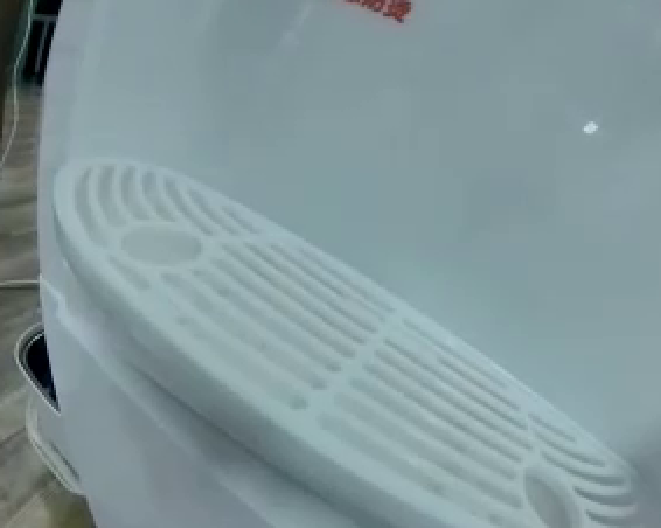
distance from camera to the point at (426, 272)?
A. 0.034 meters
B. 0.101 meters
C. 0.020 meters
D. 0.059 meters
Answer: B
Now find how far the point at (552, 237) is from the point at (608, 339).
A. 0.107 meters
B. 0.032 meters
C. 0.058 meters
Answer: B
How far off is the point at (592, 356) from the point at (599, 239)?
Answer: 0.032 meters
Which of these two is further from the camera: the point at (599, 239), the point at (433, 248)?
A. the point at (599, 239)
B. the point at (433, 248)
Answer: B
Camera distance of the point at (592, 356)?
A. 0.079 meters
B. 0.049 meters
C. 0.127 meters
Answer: A
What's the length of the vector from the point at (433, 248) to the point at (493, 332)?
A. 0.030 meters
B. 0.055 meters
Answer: A
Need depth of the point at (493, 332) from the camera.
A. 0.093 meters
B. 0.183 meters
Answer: A
